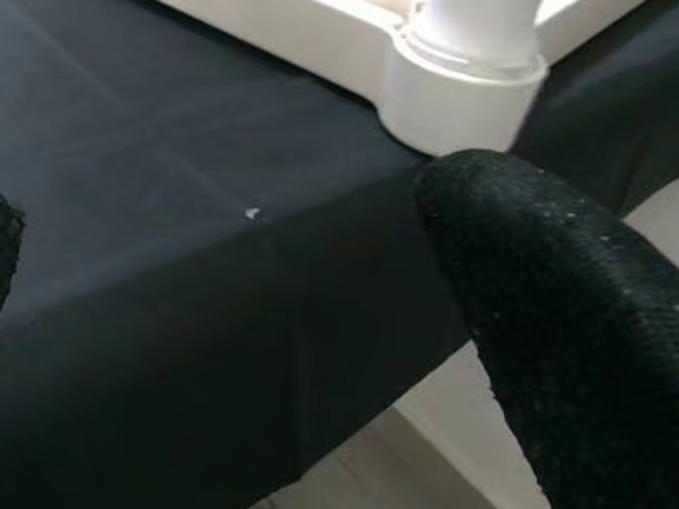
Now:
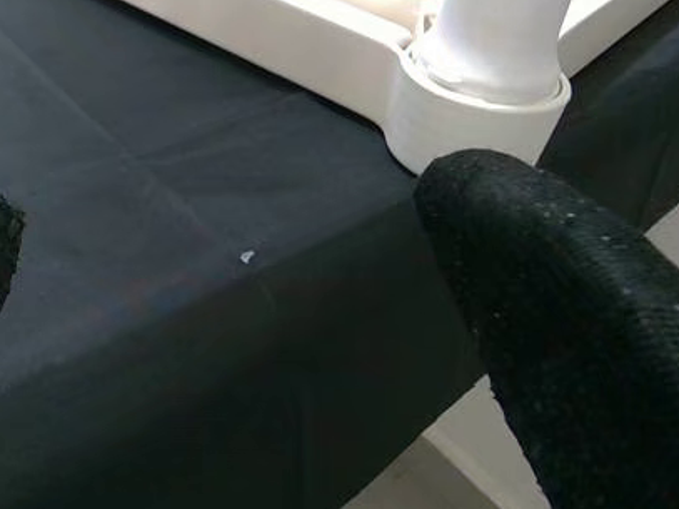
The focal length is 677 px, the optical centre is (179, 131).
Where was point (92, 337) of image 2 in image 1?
[112, 276]
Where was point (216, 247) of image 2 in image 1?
[224, 205]
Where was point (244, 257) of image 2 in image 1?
[249, 214]
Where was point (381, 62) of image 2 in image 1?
[377, 45]
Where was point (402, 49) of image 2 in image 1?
[396, 30]
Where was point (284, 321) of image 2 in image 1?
[284, 270]
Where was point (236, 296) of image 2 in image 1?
[241, 246]
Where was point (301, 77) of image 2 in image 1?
[305, 62]
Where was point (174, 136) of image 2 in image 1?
[187, 110]
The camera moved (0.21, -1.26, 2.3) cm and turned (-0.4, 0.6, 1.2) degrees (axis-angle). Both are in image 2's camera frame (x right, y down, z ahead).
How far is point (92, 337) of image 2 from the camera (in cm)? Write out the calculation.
In image 1: (112, 276)
Lens distortion: small
Corrected for the turn = (112, 276) rotated by (0.4, -0.6, -1.2) degrees = (108, 273)
Disparity in y = 273 - 337 = -64 px
Pixels from centre = 273 - 131 = 142 px
Depth = (focal length * move down - pixels from centre * move ahead) / disparity = (677 * (-1.26) - 142 * 2.3) / (-64) = (-853.02 - 326.6) / (-64) = -1179.62 / (-64) = 18.4 cm
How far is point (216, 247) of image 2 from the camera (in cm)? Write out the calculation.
In image 1: (224, 205)
Lens distortion: small
Corrected for the turn = (224, 205) rotated by (0.4, -0.6, -1.2) degrees = (218, 199)
Disparity in y = 199 - 247 = -48 px
Pixels from centre = 199 - 131 = 68 px
Depth = (focal length * move down - pixels from centre * move ahead) / disparity = (677 * (-1.26) - 68 * 2.3) / (-48) = (-853.02 - 156.4) / (-48) = -1009.42 / (-48) = 21.0 cm
